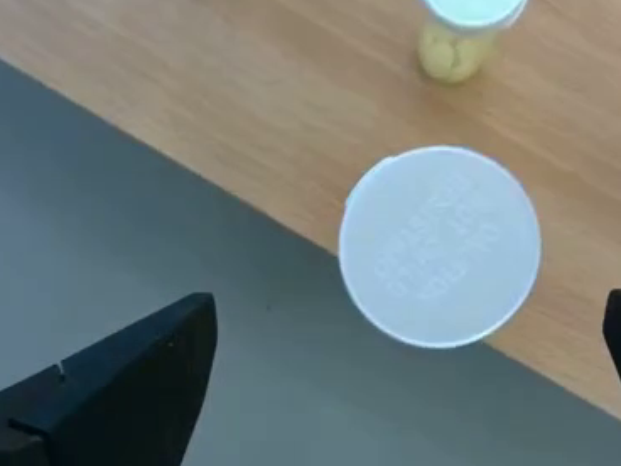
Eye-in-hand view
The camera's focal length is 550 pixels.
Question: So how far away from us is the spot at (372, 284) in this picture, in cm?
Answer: 11.9 cm

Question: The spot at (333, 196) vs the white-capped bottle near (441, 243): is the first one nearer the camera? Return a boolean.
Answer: false

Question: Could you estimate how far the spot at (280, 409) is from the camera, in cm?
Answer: 23.6 cm

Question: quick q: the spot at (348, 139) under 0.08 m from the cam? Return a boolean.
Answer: false

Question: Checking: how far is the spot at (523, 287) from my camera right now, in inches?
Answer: 4.5 in

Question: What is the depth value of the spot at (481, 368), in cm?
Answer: 22.2 cm

